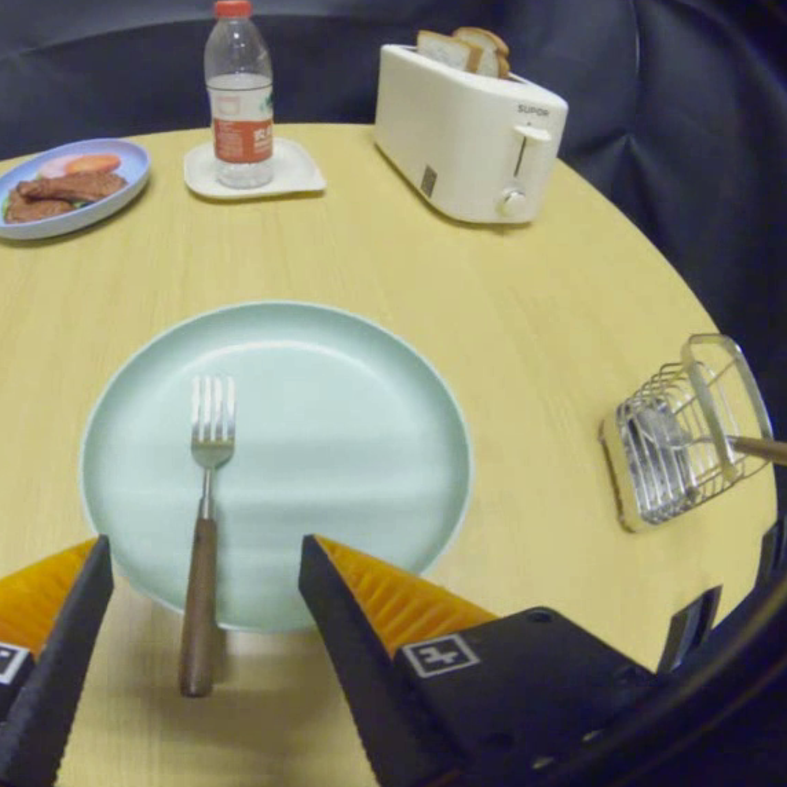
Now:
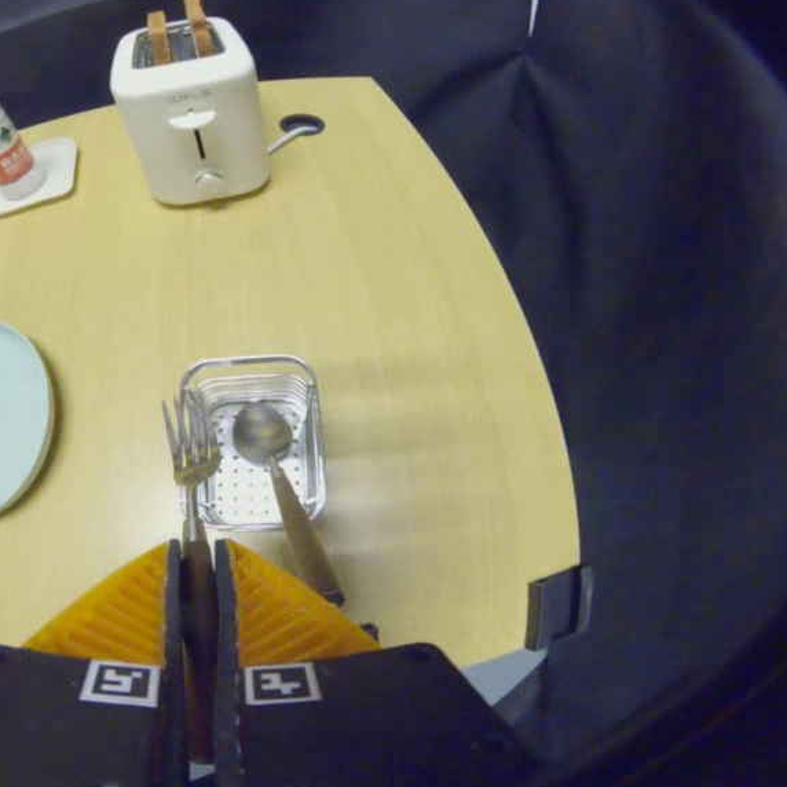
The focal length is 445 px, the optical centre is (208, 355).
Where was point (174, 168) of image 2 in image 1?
[492, 179]
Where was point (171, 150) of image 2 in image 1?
[499, 159]
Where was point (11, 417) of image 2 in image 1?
[368, 452]
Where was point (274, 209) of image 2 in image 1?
[551, 244]
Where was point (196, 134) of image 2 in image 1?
[523, 149]
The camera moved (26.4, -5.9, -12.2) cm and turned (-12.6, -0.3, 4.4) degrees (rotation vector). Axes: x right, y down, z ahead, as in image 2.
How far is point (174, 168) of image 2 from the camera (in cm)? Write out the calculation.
Same point in image 1: (492, 179)
Lens distortion: too large to triangulate
Depth ~ 37.5 cm
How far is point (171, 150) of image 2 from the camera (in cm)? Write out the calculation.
Same point in image 1: (499, 159)
Lens distortion: too large to triangulate
Depth ~ 35.1 cm
